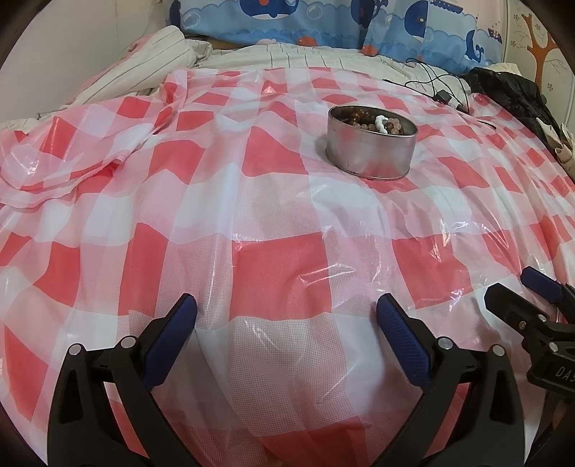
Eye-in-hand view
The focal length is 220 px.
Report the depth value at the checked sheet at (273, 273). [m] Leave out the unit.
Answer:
0.120
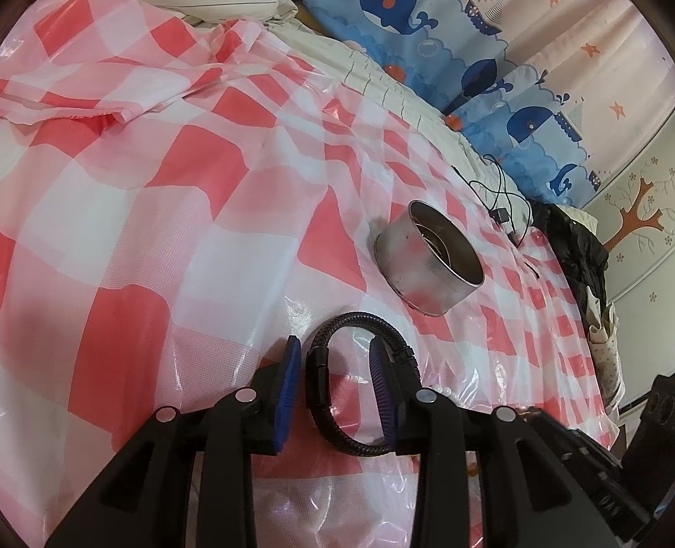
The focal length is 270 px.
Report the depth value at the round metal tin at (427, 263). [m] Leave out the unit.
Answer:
0.196
